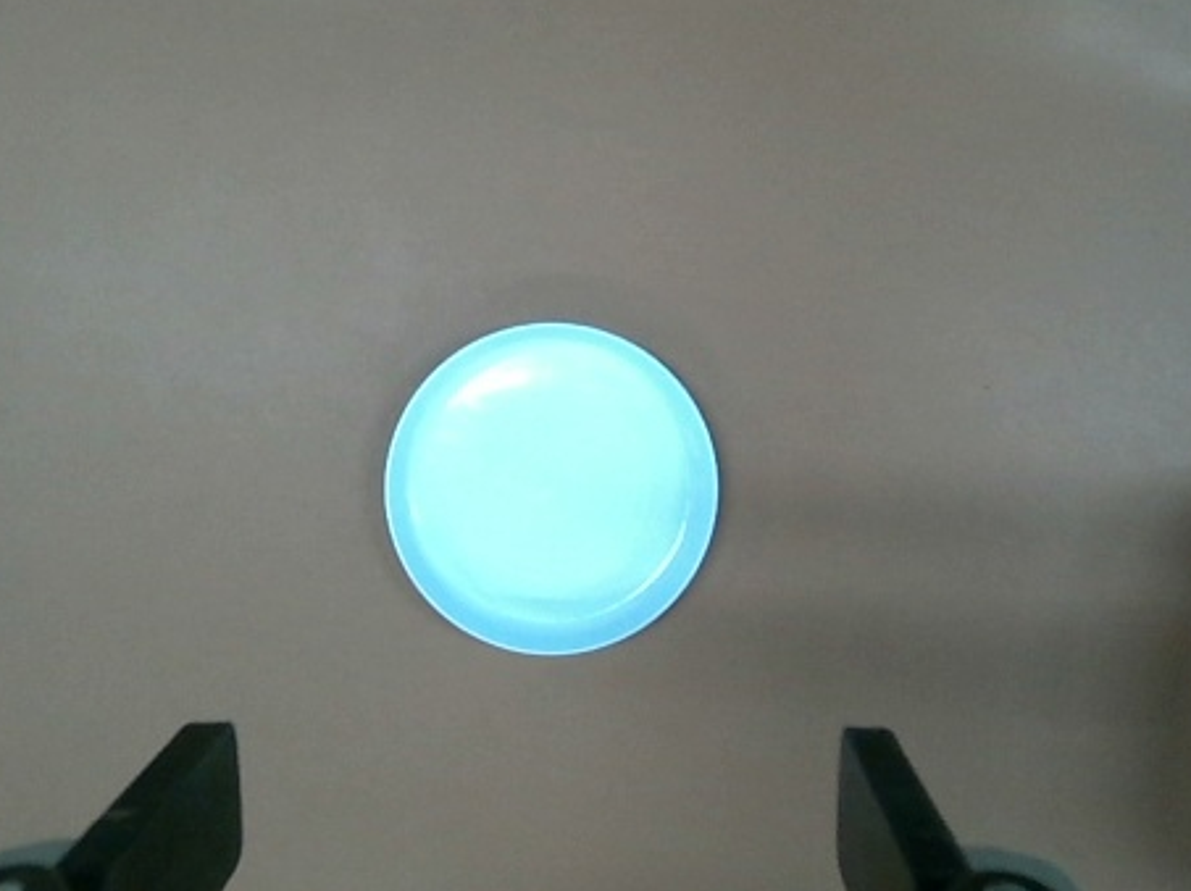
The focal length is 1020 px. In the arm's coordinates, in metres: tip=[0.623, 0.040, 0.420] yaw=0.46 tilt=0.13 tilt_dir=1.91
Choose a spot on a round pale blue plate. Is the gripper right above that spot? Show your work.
Round pale blue plate: pixel (550, 474)
Going straight down, the gripper lands at: (575, 540)
Error right in the picture: about -0.014 m
Error up in the picture: about 0.038 m
Picture right, in the arm's axes = (cos(yaw), sin(yaw)) = (cos(0.46), sin(0.46)) = (0.896, 0.444)
Picture up, in the arm's axes = (-sin(yaw), cos(yaw)) = (-0.444, 0.896)
Move = error right * picture right + error up * picture up = -0.014 * (0.896, 0.444) + 0.038 * (-0.444, 0.896) = (-0.029, 0.028) m
New position = tip + move = (0.623, 0.040) + (-0.029, 0.028) = (0.594, 0.068) m
Length of the move = sqrt((-0.029)^2 + 0.028^2) = 0.040 m
Lined up (within 0.02 m)? 0.040 >= 0.02, so no
